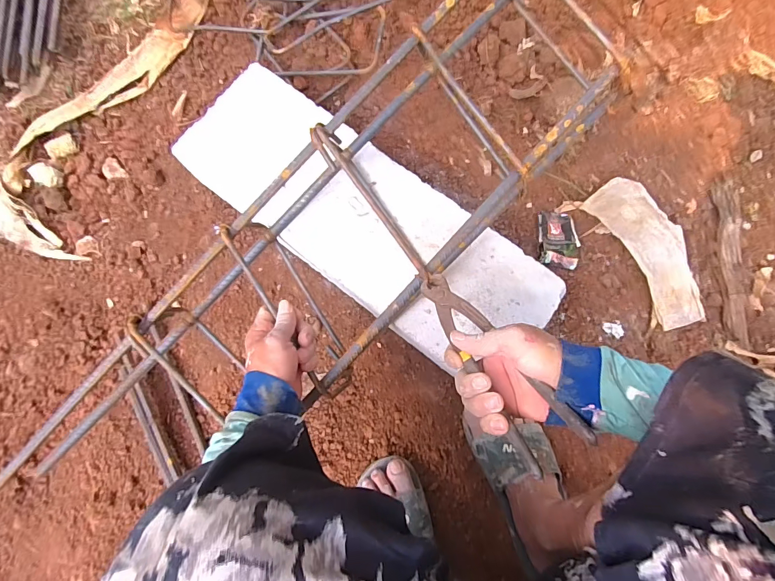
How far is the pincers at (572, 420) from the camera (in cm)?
38.3
